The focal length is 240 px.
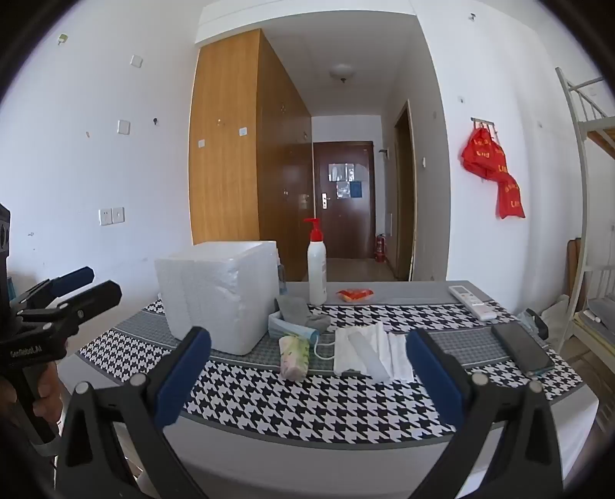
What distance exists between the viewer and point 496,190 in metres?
1.137

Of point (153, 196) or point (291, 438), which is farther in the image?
point (153, 196)

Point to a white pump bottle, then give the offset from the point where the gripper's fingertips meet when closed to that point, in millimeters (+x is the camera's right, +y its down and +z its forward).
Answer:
(317, 269), offset (20, -19, 393)

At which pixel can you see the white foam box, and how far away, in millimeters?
(219, 292), 329 millimeters

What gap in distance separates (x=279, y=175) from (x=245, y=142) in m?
0.599

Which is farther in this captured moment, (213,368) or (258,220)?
(258,220)

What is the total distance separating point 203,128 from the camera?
147.9 centimetres

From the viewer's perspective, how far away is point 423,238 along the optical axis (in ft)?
6.054

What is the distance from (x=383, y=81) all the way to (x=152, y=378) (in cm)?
328.5

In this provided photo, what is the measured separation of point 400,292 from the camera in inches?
23.40

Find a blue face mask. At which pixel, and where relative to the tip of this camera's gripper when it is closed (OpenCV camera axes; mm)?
(292, 330), offset (-26, 75, 238)

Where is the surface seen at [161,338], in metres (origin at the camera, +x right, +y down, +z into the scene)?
(-0.296, 0.156, 0.391)

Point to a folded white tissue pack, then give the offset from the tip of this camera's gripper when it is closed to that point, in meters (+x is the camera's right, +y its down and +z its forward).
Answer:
(349, 356), offset (0.060, 0.104, 0.195)

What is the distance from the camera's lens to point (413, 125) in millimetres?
1775

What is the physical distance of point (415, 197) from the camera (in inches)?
79.19

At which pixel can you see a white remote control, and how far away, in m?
[473, 301], 0.446 m

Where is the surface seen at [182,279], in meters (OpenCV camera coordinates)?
(-0.203, 0.029, 0.342)

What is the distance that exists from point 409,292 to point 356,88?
3065mm

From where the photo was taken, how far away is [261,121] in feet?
4.922

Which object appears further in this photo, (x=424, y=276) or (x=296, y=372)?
(x=424, y=276)

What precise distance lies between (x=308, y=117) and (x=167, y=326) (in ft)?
12.643

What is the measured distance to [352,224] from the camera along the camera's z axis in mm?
3948

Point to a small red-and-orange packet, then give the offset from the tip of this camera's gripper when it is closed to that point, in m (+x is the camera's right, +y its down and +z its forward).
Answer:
(356, 294), offset (0.111, 0.042, 0.411)
